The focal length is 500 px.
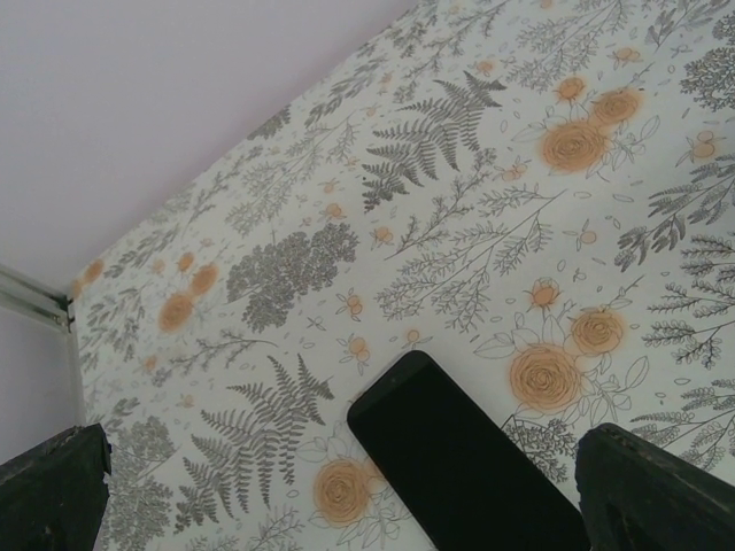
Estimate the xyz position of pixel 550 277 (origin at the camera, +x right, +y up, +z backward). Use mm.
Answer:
(118, -1, -332)

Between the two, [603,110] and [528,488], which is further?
[603,110]

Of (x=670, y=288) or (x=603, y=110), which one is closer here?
(x=670, y=288)

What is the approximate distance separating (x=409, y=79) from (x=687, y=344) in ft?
1.054

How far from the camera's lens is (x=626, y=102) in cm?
36.8

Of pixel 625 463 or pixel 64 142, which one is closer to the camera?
pixel 625 463

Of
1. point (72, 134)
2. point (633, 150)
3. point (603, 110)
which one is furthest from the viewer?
point (72, 134)

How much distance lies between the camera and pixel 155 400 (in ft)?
1.375

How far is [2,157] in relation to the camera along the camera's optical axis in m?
0.445

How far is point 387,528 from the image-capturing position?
0.300 metres

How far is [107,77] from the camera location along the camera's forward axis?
441 millimetres

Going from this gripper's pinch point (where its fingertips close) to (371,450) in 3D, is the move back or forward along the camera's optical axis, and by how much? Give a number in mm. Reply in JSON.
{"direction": "forward", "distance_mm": 224}

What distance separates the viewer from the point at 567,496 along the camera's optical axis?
27.2 centimetres

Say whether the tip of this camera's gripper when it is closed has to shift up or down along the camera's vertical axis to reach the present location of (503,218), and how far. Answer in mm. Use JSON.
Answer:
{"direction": "up", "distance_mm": 75}

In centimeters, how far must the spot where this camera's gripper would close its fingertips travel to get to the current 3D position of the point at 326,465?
25.6

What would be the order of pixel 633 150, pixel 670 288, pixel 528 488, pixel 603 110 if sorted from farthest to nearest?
1. pixel 603 110
2. pixel 633 150
3. pixel 670 288
4. pixel 528 488

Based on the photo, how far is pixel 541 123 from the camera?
0.389m

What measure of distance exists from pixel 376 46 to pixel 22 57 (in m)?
0.328

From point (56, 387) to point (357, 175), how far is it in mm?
393

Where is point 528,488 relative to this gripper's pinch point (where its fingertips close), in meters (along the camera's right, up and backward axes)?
(0.093, -0.082, -0.182)

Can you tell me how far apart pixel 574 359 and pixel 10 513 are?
294mm

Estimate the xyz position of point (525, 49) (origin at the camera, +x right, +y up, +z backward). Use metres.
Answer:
(0.133, 0.192, -0.430)

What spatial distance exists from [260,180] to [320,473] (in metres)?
0.290

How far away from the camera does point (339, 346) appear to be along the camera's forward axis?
37.1 cm

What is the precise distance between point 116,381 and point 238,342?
13.8cm

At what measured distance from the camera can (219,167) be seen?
20.94 inches

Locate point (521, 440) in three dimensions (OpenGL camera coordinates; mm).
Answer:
(89, -95, -294)
